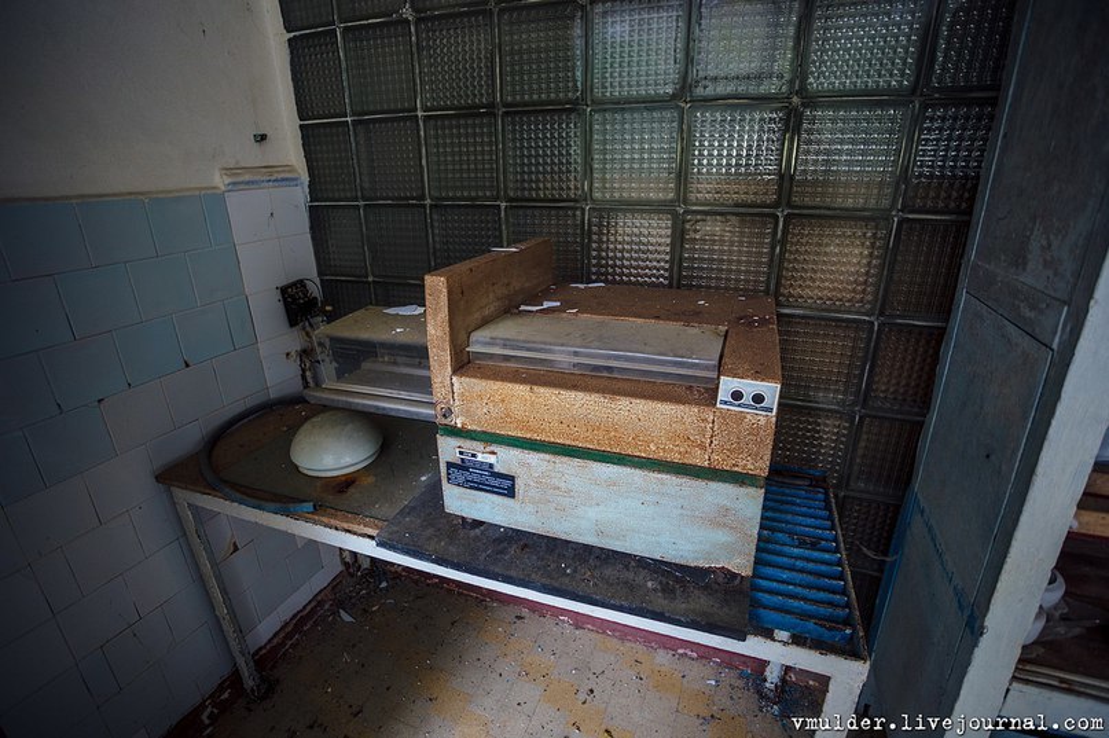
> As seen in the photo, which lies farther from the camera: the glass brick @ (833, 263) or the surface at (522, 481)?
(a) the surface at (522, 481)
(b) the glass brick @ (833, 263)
b
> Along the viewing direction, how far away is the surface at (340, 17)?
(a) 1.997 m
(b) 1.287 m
b
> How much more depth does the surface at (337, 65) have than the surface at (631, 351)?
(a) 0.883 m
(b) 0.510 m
b
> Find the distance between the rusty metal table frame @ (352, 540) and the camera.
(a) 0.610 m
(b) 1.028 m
b
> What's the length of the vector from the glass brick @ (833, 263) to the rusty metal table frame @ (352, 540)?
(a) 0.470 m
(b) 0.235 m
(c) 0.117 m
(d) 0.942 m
d
